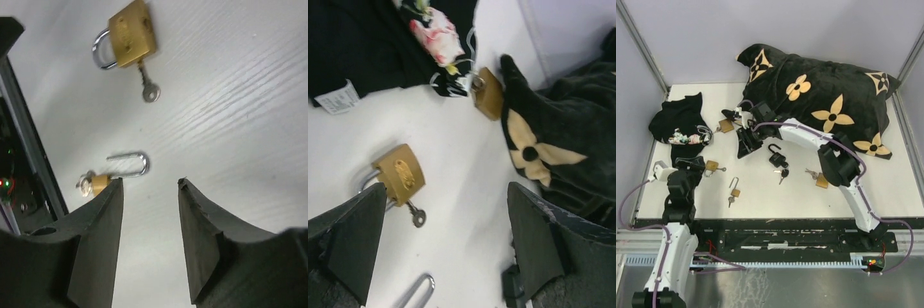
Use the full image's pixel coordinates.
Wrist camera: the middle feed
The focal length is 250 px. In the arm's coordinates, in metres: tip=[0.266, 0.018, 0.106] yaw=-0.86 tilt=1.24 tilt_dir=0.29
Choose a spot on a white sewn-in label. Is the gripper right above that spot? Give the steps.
White sewn-in label: pixel (337, 97)
Going straight down, the gripper lands at: (355, 191)
Offset right in the image ≈ -0.032 m
Offset up in the image ≈ 0.067 m
Image right, in the arm's axes = (cos(yaw), sin(yaw)) = (cos(-0.86), sin(-0.86)) = (0.652, -0.758)
Image up, in the arm's axes = (-sin(yaw), cos(yaw)) = (0.758, 0.652)
Move = offset right × image right + offset up × image up = -0.032 × (0.652, -0.758) + 0.067 × (0.758, 0.652) = (0.030, 0.068) m
Goal = tip + move = (0.266, 0.018) + (0.030, 0.068) = (0.296, 0.086) m
Distance to move = √(0.030² + 0.068²) = 0.074 m
Lined up (within 0.02 m)? 0.074 ≥ 0.02, so no
